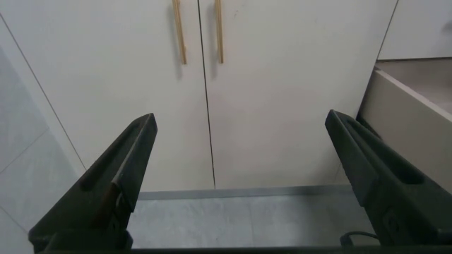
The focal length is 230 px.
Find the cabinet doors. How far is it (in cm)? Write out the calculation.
Pixel: (283, 92)
Opposite edges: (208, 94), (363, 94)
Apparent size = 363 - 208 = 155 px
Real size: about 39.3 cm
Depth = focal length * real size / apparent size = 230 * 39.3 / 155 = 58.3 cm
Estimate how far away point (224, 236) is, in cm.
76.2
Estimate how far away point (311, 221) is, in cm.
79.4
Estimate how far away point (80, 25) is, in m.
0.479
